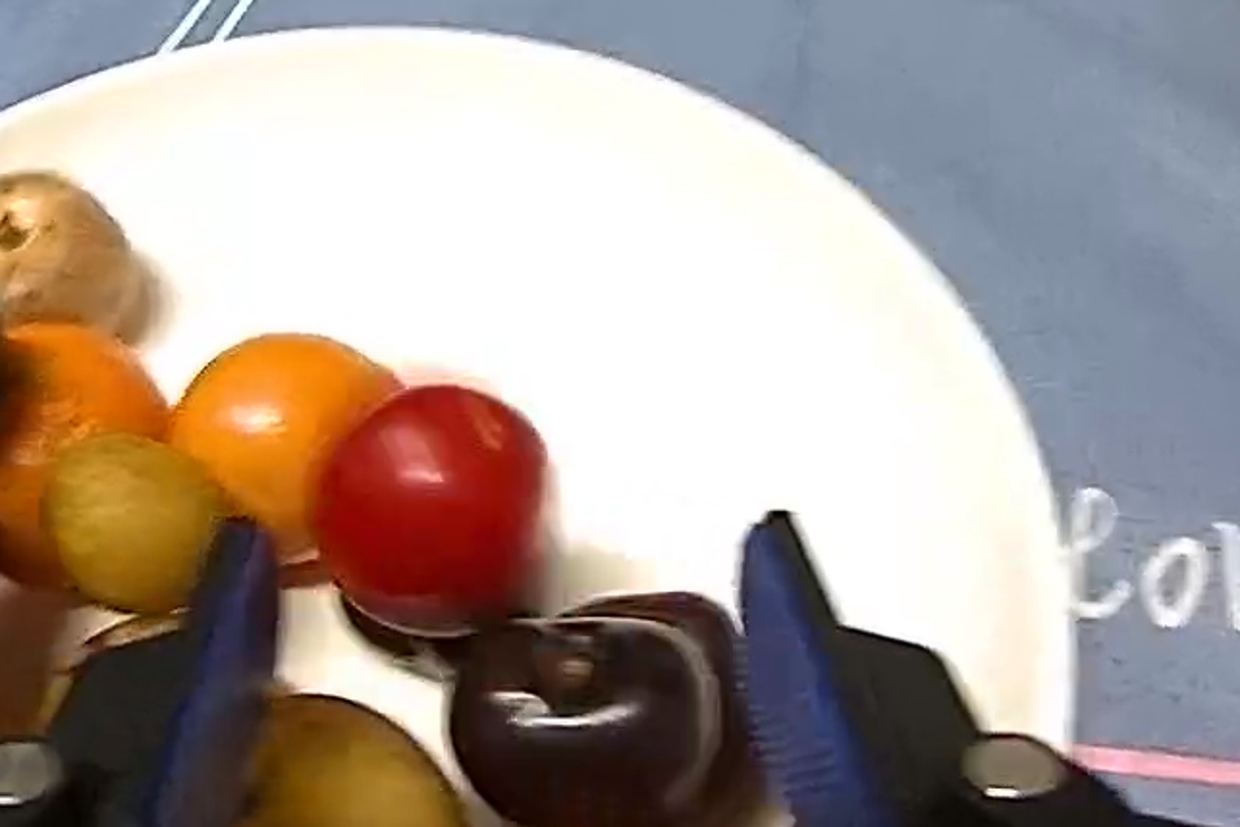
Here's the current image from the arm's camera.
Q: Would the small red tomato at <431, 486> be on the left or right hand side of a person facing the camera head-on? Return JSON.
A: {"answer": "right"}
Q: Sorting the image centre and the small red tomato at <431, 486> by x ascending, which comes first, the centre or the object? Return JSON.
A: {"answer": "the object"}
